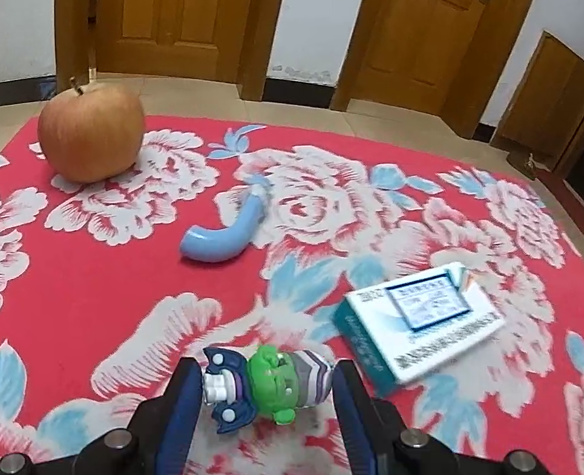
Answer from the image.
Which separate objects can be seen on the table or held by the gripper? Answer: An apple, a blue curved tube, a small box and a small green and blue item
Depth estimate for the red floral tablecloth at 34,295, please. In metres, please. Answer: 0.150m
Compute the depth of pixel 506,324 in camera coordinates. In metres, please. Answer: 0.209m
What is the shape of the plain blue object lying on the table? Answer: It is a tube bent into a curve, like the letter J.
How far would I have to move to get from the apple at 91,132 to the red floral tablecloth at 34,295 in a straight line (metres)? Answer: 0.097m
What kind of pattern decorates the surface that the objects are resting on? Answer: Large flowers and leaves
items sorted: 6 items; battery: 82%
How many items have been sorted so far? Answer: 6 items
